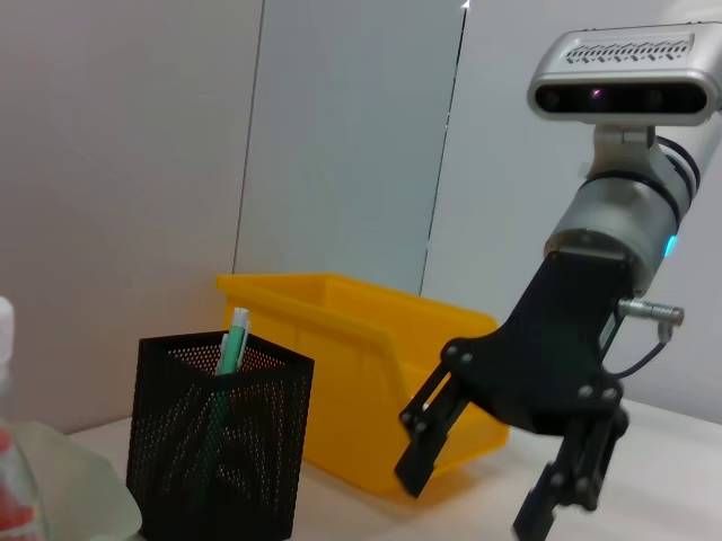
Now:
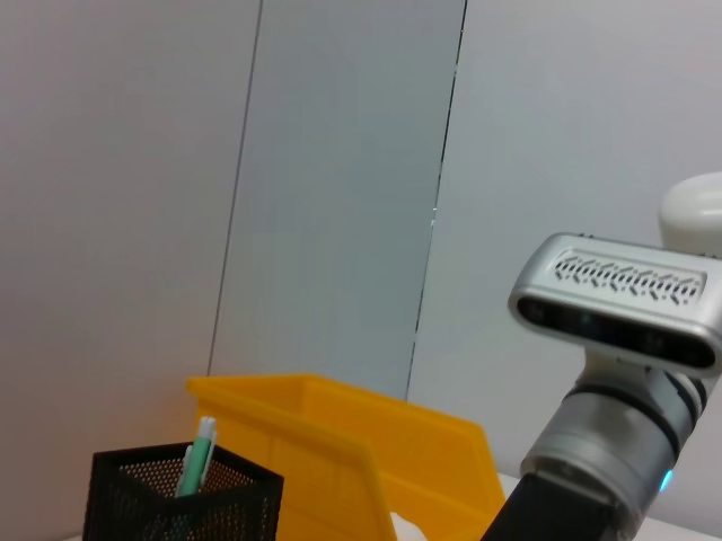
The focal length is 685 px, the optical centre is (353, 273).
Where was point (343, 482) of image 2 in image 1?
[366, 367]
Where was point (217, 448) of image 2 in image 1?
[250, 335]
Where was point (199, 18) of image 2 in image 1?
out of view
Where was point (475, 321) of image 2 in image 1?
[488, 223]
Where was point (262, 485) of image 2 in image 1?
[294, 366]
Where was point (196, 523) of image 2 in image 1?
[238, 398]
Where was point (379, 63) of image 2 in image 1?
out of view
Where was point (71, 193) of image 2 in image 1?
[97, 94]
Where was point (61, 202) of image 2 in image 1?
[88, 103]
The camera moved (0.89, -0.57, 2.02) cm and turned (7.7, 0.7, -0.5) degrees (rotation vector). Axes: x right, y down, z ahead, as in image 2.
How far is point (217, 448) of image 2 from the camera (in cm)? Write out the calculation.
Match in image 1: (250, 335)
Lens distortion: small
Without the rotation = (250, 335) rotated by (-7.7, -0.7, 0.5) degrees = (238, 429)
Shift in x = 238 - 217 = 21 px
Pixels from centre = 238 - 353 = -115 px
Depth = (focal length × move right - pixels from centre × move ahead) / shift = (685 × 0.89 - (-115) × 2.02) / 21 = (609.65 - (-232.3)) / 21 = 841.95 / 21 = 40.1 cm
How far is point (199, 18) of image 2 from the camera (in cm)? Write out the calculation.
Match in image 1: out of view, so can't triangulate
Estimated depth ≈ 54.4 cm
